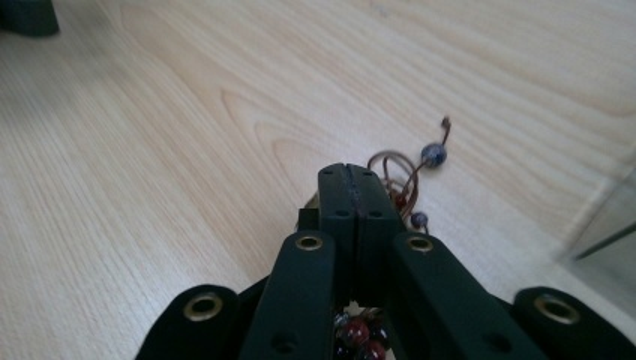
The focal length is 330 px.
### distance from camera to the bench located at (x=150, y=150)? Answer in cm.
approx. 15.3 centimeters

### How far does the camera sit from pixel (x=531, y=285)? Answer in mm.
approx. 109 millimeters

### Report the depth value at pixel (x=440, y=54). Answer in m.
approx. 0.176 meters

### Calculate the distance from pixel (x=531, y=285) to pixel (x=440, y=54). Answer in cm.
approx. 12.3 centimeters

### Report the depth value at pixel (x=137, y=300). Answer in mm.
approx. 116 millimeters

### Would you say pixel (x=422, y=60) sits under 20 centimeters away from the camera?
yes

